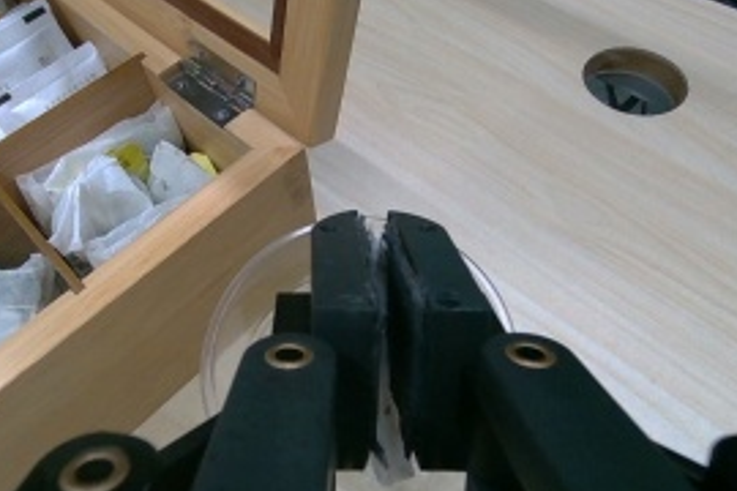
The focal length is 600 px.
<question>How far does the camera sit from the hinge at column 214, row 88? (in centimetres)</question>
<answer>21.3cm from the camera.</answer>
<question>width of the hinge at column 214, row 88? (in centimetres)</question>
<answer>1.8cm</answer>
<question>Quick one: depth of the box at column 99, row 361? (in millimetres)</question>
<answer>It's about 180mm away.</answer>
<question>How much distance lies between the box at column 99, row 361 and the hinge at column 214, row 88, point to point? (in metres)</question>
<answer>It's about 0.101m.</answer>
